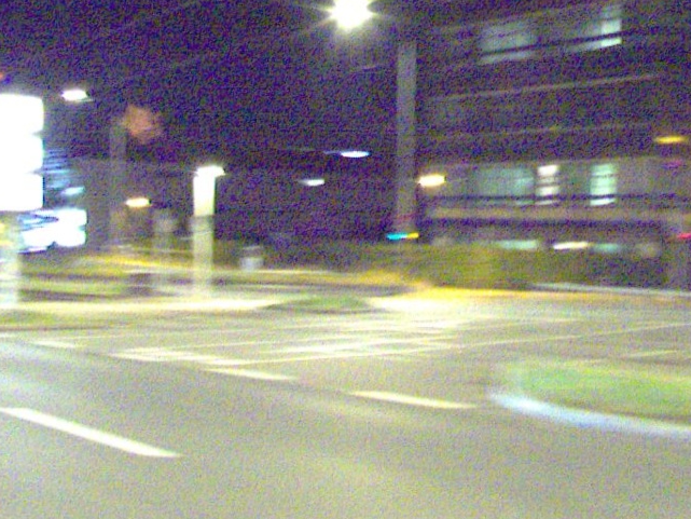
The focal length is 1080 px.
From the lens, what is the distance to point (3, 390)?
11714 mm

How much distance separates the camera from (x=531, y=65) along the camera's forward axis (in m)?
56.1

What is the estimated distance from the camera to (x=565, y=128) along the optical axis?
54418mm

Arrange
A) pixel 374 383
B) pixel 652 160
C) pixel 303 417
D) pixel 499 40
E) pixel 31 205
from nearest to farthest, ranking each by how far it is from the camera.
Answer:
pixel 303 417
pixel 374 383
pixel 31 205
pixel 652 160
pixel 499 40

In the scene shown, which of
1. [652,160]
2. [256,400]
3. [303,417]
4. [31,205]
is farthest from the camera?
[652,160]

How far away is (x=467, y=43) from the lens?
59690mm

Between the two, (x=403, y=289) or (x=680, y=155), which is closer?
(x=403, y=289)

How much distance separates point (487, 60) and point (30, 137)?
125 feet

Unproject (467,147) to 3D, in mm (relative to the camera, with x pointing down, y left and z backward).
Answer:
(-6120, -6908, -59835)

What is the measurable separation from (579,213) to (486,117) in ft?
28.1

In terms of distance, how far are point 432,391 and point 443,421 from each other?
2130mm

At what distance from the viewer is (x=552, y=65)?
55062 mm

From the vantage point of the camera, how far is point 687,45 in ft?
169

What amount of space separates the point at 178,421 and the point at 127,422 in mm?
429

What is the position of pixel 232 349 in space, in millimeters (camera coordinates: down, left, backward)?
(1386, 1766, -17276)

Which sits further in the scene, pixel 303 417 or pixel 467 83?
pixel 467 83

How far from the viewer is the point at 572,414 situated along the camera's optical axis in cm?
851

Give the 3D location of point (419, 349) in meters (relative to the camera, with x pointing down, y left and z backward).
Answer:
(1.39, -1.20, -17.22)

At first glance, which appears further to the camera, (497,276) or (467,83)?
(467,83)

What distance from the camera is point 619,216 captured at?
51.8 m

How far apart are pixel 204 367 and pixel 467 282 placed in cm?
3022

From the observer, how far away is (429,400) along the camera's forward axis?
404 inches

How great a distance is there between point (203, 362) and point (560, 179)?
42181 millimetres
